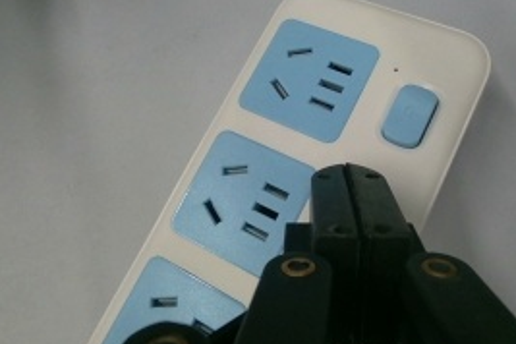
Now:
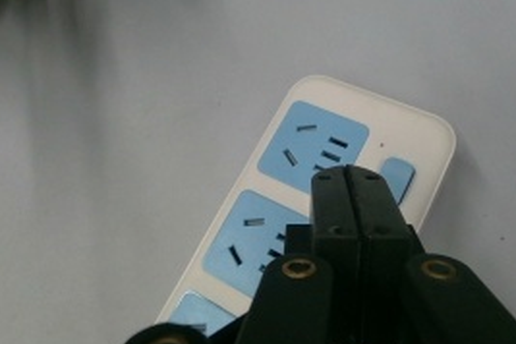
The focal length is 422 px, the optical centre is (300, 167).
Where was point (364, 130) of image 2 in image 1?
[373, 52]
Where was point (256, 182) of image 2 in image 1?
[237, 121]
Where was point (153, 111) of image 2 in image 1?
[117, 46]
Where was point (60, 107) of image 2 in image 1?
[8, 45]
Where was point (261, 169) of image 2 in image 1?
[244, 104]
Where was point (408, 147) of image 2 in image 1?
[430, 72]
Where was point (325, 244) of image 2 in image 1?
on the gripper
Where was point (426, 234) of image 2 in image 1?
[448, 184]
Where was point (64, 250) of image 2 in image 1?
[15, 212]
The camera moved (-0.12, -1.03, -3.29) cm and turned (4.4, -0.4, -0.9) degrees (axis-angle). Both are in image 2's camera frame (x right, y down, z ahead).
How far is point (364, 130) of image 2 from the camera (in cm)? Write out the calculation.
Match in image 1: (373, 52)
Lens distortion: small
With the camera's turn undone = (373, 52) rotated by (-4.4, 0.4, 0.9) degrees = (376, 87)
Disparity in y = 87 - 130 = -43 px
Pixels from centre = 87 - 167 = -80 px
Depth = (focal length × move down - pixels from centre × move ahead) / disparity = (422 × (-1.03) - (-80) × (-3.29)) / (-43) = (-434.66 - 263.2) / (-43) = -697.86 / (-43) = 16.2 cm
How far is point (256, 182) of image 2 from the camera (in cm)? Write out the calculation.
Match in image 1: (237, 121)
Lens distortion: small
With the camera's turn undone = (237, 121) rotated by (-4.4, 0.4, 0.9) degrees = (241, 153)
Disparity in y = 153 - 182 = -29 px
Pixels from centre = 153 - 167 = -14 px
Depth = (focal length × move down - pixels from centre × move ahead) / disparity = (422 × (-1.03) - (-14) × (-3.29)) / (-29) = (-434.66 - 46.06) / (-29) = -480.72 / (-29) = 16.6 cm
